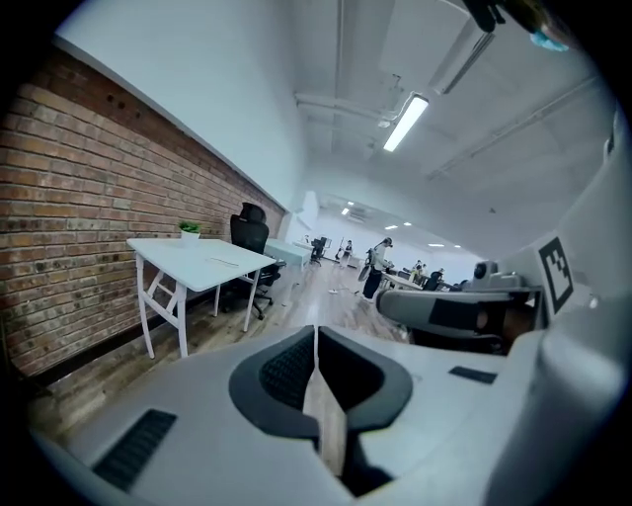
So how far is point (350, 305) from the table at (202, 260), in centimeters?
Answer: That's roughly 271.5 cm.
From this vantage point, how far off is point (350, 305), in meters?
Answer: It's roughly 2.832 m from the lens.
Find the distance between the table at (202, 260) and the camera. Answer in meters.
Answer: Depth: 0.641 m.
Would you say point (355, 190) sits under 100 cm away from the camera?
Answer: no
